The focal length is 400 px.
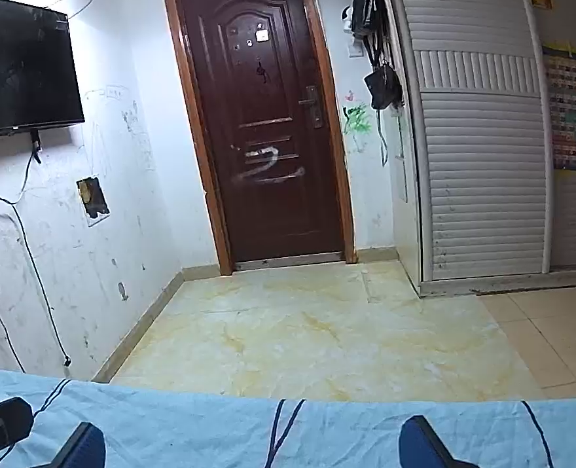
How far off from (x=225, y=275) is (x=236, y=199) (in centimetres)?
51.7

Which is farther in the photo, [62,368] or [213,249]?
[213,249]

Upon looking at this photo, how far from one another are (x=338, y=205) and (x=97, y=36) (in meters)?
1.763

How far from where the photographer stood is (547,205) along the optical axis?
1.813 metres

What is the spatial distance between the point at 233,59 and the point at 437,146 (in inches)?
53.20

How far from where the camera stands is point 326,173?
2.520 m

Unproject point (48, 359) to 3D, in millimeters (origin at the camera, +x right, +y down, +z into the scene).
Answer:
(-866, 422, 1210)

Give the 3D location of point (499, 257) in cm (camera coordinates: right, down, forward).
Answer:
(112.1, 7.4, 192.8)

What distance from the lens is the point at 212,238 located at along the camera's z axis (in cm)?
267.4

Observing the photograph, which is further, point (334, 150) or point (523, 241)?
point (334, 150)

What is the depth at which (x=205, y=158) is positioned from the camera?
2496 millimetres

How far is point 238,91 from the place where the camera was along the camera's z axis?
2422 millimetres

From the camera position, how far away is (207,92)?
242.4 centimetres

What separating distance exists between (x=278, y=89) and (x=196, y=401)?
2379mm

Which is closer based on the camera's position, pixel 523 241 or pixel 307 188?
pixel 523 241

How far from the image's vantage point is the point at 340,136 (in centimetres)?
241.5

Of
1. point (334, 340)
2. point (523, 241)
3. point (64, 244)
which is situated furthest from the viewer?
point (523, 241)

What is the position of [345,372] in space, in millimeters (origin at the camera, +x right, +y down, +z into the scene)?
(230, 528, 1486)

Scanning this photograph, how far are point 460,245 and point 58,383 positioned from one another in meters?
1.963

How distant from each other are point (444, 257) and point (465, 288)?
20.8 cm

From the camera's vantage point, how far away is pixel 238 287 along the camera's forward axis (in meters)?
2.433

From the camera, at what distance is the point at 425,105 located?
1.747 metres

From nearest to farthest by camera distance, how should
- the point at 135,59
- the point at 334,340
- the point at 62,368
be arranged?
the point at 62,368, the point at 334,340, the point at 135,59
